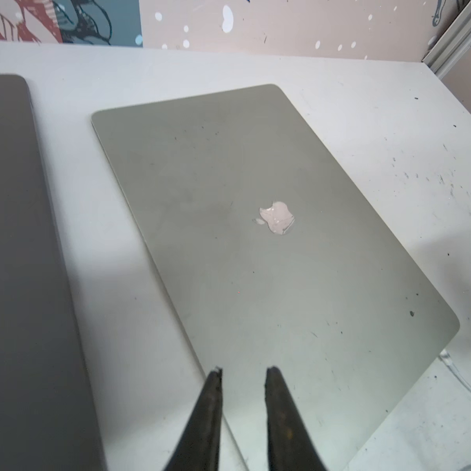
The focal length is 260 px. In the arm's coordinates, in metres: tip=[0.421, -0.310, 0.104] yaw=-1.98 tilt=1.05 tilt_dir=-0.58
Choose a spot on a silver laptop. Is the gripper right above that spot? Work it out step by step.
Silver laptop: pixel (296, 285)
Going straight down, the gripper lands at: (207, 389)
Error right in the picture: about 0.063 m
Error up in the picture: about 0.066 m
Picture right, in the arm's axes = (cos(yaw), sin(yaw)) = (cos(-1.98), sin(-1.98)) = (-0.398, -0.917)
Picture up, in the arm's axes = (-sin(yaw), cos(yaw)) = (0.917, -0.398)
Move = error right * picture right + error up * picture up = 0.063 * (-0.398, -0.917) + 0.066 * (0.917, -0.398) = (0.035, -0.084) m
New position = tip + move = (0.421, -0.310) + (0.035, -0.084) = (0.456, -0.394) m
Length of the move = sqrt(0.035^2 + (-0.084)^2) = 0.091 m
Lined up (within 0.02 m)? 0.091 >= 0.02, so no
